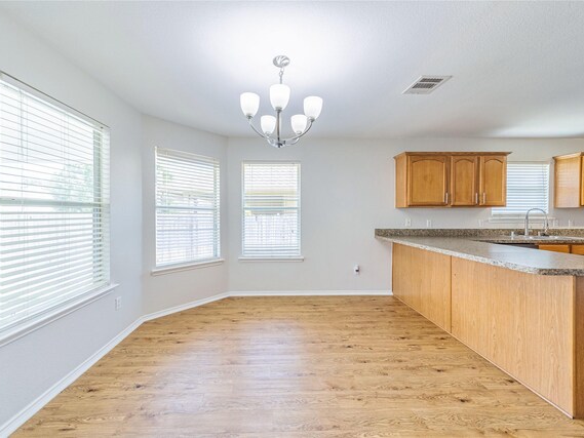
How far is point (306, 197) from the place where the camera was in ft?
14.2

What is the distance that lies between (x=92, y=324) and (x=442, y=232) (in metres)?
4.63

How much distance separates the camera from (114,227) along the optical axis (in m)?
2.64

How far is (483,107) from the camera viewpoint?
3.10 metres

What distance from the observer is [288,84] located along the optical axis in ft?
8.01

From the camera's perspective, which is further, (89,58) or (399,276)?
(399,276)

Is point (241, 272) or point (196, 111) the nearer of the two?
point (196, 111)

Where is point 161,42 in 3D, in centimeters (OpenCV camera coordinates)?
(-89, -120, 183)

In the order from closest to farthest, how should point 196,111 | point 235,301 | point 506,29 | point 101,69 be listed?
1. point 506,29
2. point 101,69
3. point 196,111
4. point 235,301

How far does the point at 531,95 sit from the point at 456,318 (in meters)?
2.32

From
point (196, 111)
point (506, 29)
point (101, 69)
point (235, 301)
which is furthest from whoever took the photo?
point (235, 301)

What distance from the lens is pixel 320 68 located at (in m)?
2.20

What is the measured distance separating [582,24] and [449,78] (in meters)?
0.78

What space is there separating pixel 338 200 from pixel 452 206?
65.0 inches

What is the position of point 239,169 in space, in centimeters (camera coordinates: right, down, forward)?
(-82, -76, 420)

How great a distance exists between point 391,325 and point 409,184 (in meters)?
2.02

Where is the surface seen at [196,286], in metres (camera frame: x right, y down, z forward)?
(-1.34, 0.95, 3.79)

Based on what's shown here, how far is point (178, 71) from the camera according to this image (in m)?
2.21

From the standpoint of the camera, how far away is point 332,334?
2.91 meters

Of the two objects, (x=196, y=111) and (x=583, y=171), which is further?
(x=583, y=171)

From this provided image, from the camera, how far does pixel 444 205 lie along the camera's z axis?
413 cm

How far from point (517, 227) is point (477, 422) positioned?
150 inches

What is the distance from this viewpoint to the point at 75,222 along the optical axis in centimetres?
217
